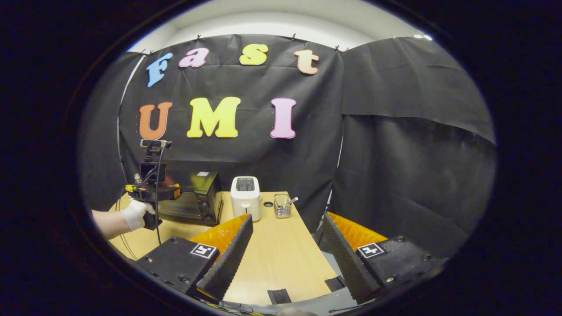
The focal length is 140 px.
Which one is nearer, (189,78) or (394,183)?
(394,183)

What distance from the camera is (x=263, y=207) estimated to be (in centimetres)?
69.9

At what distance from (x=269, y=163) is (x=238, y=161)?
0.210 meters

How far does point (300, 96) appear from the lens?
2.822 ft

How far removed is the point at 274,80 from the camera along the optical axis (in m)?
0.813

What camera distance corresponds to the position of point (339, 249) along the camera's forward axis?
0.086m

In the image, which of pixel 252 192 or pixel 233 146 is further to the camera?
pixel 233 146

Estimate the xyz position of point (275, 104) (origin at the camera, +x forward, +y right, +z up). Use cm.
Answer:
(84.8, -5.4, 41.7)

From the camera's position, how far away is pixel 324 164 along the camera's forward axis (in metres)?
1.009

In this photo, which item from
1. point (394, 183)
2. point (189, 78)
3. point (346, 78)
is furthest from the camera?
point (346, 78)

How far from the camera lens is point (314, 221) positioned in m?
1.149

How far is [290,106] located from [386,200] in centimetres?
85.8

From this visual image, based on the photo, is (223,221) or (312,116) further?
(312,116)

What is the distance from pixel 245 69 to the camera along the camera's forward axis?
750 millimetres

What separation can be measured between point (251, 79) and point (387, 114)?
2.847ft

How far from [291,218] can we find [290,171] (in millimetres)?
420

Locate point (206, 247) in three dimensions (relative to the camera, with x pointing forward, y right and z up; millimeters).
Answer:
(66, -51, -65)

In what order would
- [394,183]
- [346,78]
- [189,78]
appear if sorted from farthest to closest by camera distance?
[346,78]
[189,78]
[394,183]

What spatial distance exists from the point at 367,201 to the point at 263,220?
601mm

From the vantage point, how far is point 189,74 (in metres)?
0.634

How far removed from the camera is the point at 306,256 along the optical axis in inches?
15.43

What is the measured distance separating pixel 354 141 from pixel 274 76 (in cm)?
74.3

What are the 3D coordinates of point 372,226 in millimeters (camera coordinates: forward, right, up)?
(612, 519, -426)
